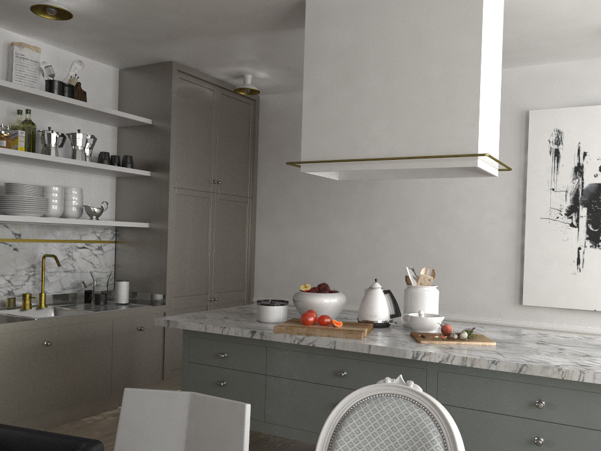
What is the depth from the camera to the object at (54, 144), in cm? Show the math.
Opposite edges: (41, 137), (66, 137)
Actual size across the view ~ 15.8 cm
Size in the image = 66 - 41 = 25 px
Focal length ~ 580 px
Depth = focal length * actual size / size in the image = 580 * 15.8 / 25 = 366.6 cm
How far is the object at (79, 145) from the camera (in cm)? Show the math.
Opposite edges: (79, 129), (79, 160)
Actual size across the view ~ 20.0 cm
Size in the image = 160 - 129 = 31 px
Depth = focal length * actual size / size in the image = 580 * 20.0 / 31 = 374.2 cm
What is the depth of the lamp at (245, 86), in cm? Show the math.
Opposite edges: (234, 91), (259, 91)
Actual size across the view ~ 19.3 cm
Size in the image = 259 - 234 = 25 px
Depth = focal length * actual size / size in the image = 580 * 19.3 / 25 = 447.8 cm
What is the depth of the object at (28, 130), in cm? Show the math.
Opposite edges: (28, 108), (28, 151)
Actual size across the view ~ 26.1 cm
Size in the image = 151 - 108 = 43 px
Depth = focal length * actual size / size in the image = 580 * 26.1 / 43 = 352.0 cm
